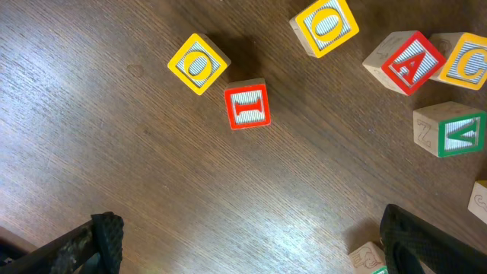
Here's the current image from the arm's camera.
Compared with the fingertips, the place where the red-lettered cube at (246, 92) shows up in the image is higher.
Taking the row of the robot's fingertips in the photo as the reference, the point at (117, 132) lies above it.
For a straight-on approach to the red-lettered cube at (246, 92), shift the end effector 2 millimetres right and 25 millimetres up.
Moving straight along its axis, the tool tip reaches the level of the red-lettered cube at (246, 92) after 97 millimetres.
